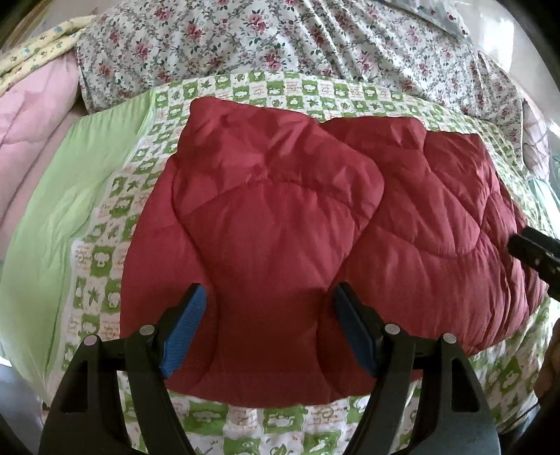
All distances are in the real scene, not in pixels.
Let me check the distance from point (277, 226) to point (336, 88).
46.9 cm
Compute the depth of point (277, 226) in camera coordinates.
14.2 cm
Looking at this photo, what's the depth of point (208, 93)?
42.3 cm
